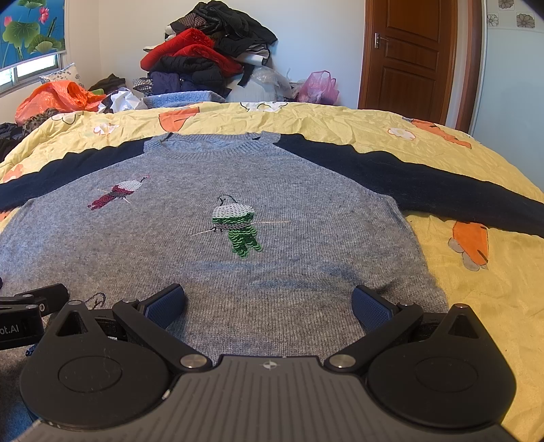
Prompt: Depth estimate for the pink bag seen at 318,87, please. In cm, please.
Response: 162.6

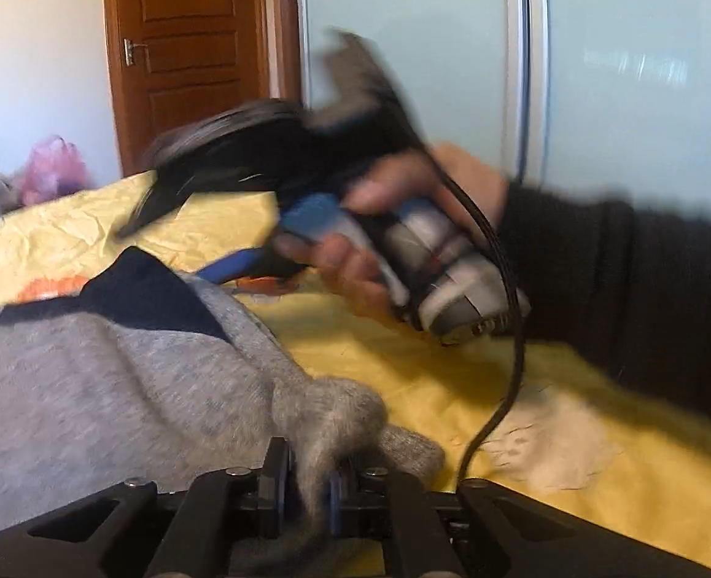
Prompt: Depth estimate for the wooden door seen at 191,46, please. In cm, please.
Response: 202.9

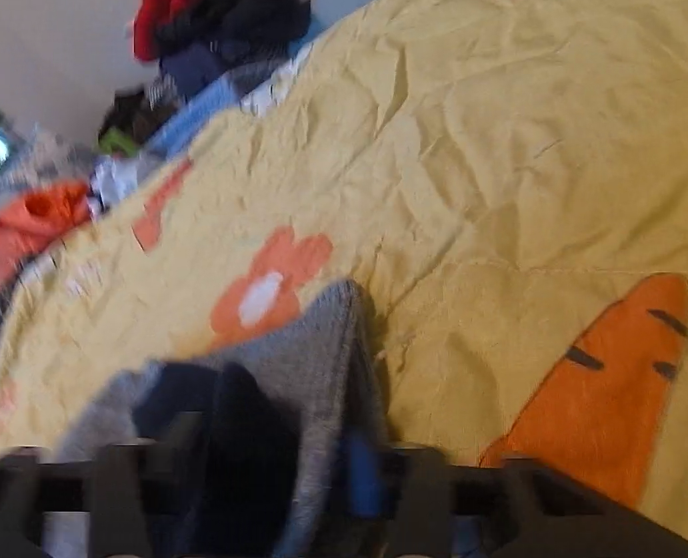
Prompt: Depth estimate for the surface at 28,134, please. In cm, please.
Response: 221.4

